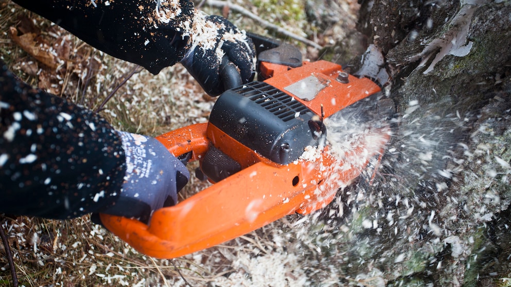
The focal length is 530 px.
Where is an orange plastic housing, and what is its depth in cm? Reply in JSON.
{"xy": [255, 176], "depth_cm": 68.5}
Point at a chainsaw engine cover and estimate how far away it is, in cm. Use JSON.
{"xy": [267, 121], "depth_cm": 70.0}
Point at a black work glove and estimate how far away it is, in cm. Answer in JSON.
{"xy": [147, 178], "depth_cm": 64.3}
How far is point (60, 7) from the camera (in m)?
0.711
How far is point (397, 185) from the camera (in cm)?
83.0
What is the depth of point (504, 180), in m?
0.741
